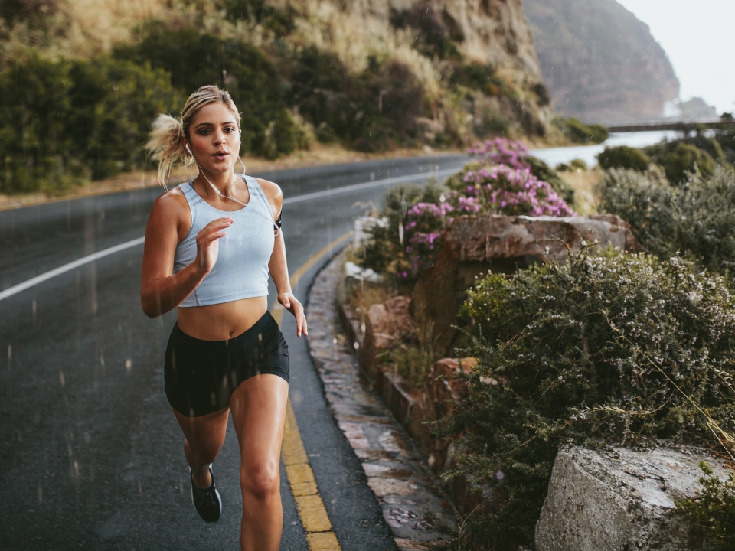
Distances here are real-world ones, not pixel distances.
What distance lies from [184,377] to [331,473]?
152 cm

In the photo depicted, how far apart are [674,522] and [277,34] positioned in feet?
100.0

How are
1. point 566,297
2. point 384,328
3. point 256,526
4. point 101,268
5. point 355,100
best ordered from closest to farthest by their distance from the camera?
point 256,526 < point 566,297 < point 384,328 < point 101,268 < point 355,100

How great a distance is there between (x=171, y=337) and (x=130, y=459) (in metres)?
1.49

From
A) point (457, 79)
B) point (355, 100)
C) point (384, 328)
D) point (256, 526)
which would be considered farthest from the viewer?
point (457, 79)

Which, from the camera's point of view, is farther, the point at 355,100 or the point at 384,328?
the point at 355,100

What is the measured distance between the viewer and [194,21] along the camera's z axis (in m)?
27.0

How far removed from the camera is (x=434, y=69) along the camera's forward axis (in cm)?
3617

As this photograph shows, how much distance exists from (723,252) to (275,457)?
4.04 m

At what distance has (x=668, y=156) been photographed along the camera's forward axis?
48.3 feet

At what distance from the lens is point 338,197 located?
1563 centimetres

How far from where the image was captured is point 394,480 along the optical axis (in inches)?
156

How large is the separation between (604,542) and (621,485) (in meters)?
0.22

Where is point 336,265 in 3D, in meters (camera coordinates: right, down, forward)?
(-0.50, -0.15, 9.66)

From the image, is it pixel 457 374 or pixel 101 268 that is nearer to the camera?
pixel 457 374

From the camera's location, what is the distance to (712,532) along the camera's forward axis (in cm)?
203

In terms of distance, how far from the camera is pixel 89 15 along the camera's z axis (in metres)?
23.8

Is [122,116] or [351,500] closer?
[351,500]

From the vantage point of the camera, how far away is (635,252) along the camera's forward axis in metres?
4.86

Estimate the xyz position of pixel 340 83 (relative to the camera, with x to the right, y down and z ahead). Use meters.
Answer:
(-1.26, -8.83, 27.94)

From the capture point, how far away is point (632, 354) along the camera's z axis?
289 cm

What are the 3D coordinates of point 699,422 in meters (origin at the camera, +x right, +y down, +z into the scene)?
(1.48, 0.66, 2.74)

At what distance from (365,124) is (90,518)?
24.3 m
